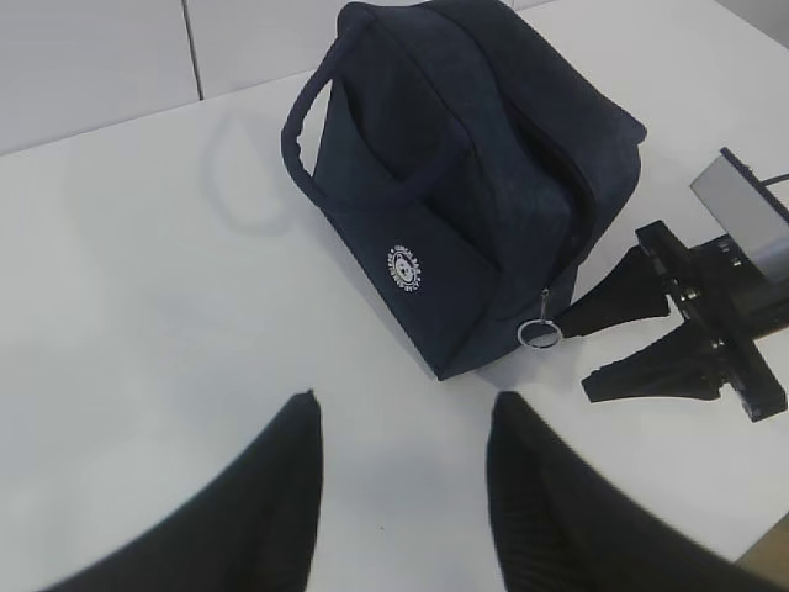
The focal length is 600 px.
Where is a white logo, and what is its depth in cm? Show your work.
Position in the image: (404, 265)
Edge pixels: (393, 246), (415, 290)
Size in the image = sqrt((415 - 393)^2 + (290 - 246)^2) = 49 px
True size: about 3.4 cm
Distance = focal length * true size / size in the image = 600 * 3.4 / 49 = 41.6 cm
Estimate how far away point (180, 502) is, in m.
0.376
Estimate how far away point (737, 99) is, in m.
0.678
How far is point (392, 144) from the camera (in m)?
0.376
